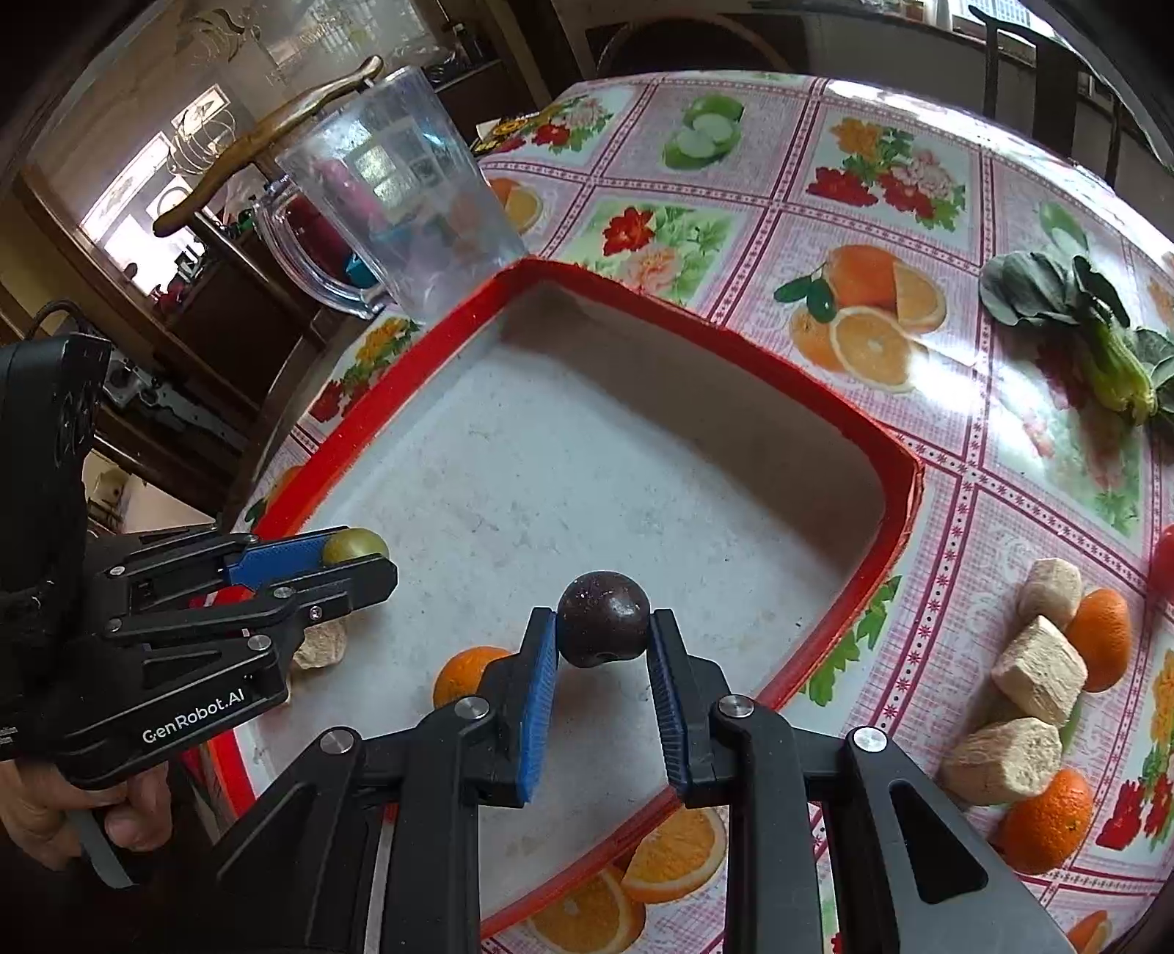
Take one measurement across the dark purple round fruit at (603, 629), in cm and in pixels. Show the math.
Real span: about 2.6 cm
Edge pixels: (603, 571), (603, 663)
Span in the image = 663 - 571 = 92 px
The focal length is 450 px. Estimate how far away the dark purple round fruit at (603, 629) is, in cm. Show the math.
Depth = focal length * real span / span in the image = 450 * 2.6 / 92 = 12.7 cm
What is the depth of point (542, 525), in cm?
16.9
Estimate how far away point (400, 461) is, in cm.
20.7
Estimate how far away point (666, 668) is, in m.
0.093
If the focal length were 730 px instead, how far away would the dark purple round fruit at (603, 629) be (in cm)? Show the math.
Depth = focal length * real span / span in the image = 730 * 2.6 / 92 = 20.6 cm
